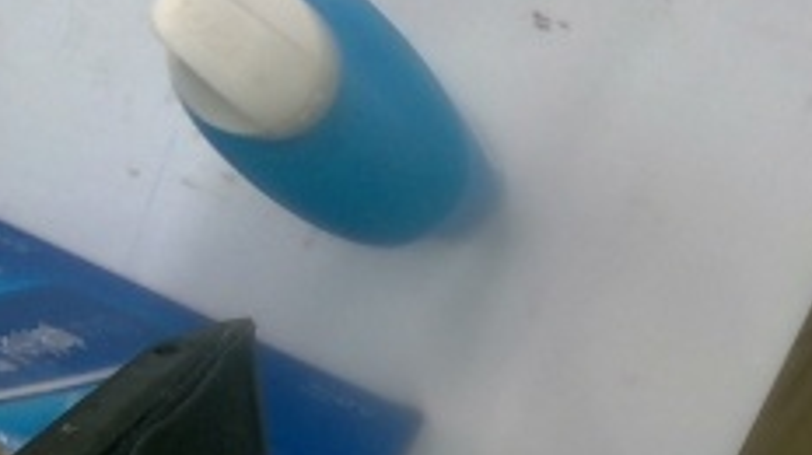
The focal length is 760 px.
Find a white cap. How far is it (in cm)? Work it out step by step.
Location: (243, 33)
Opposite edges: (173, 56), (337, 56)
Size in the image = 337 - 173 = 164 px
Physical size: about 3.2 cm
Distance from the camera = focal length * physical size / size in the image = 760 * 3.2 / 164 = 14.8 cm
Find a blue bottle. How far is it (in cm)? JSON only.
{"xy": [316, 99], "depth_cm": 16.1}
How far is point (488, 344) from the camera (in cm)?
35.3
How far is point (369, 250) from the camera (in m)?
0.350
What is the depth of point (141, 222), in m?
0.353
